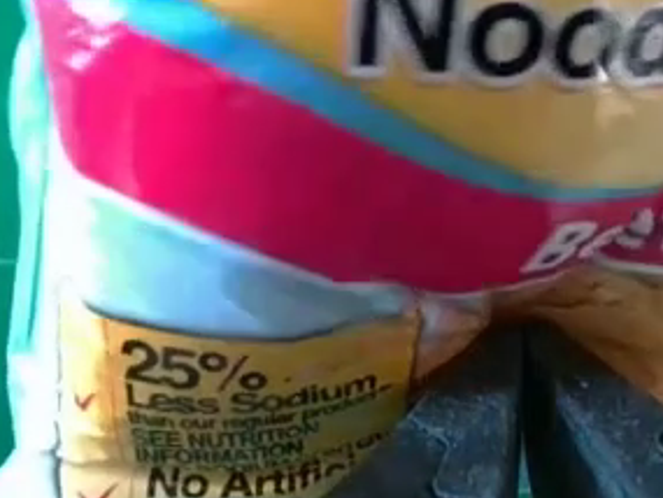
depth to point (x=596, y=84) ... 0.07 m
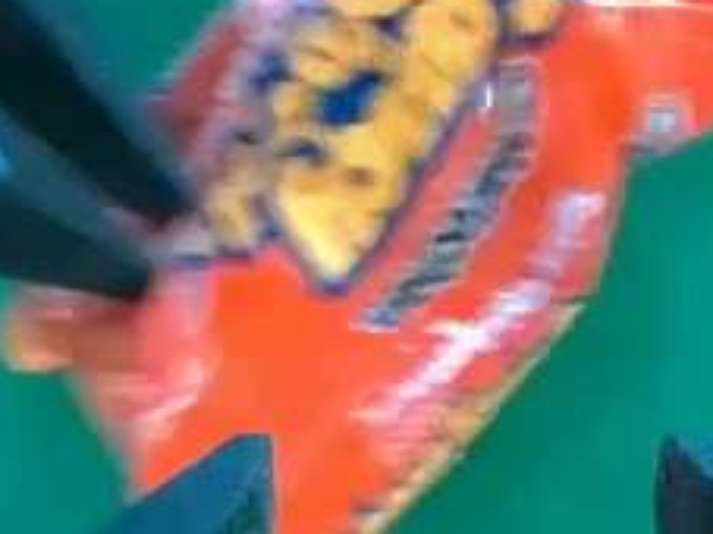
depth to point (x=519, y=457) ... 0.21 m
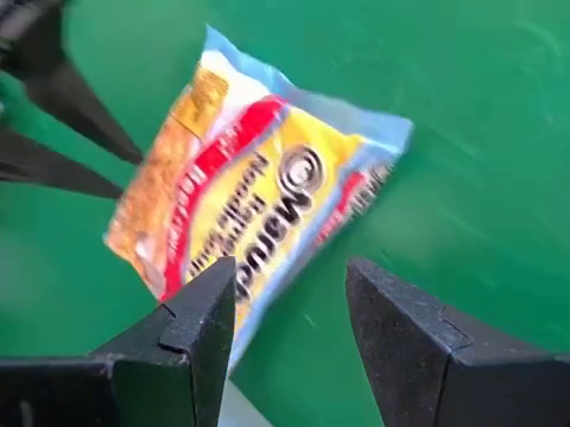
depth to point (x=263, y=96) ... 0.18 m
